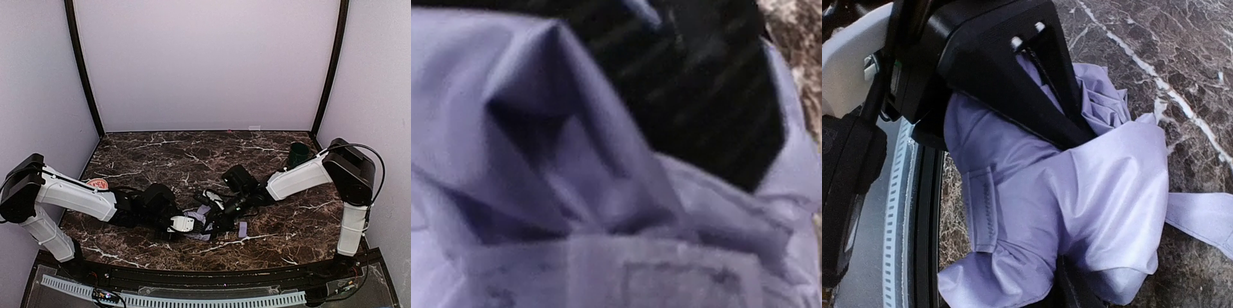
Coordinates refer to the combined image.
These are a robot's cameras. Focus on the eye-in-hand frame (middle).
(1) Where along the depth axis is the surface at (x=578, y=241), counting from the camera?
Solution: ~2.0 in
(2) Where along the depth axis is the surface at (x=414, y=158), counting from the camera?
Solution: ~1.9 in
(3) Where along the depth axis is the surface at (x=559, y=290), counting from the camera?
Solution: ~2.0 in
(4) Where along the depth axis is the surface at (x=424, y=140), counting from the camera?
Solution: ~1.9 in
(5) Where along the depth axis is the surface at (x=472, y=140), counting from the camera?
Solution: ~1.9 in
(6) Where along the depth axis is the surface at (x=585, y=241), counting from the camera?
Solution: ~2.0 in
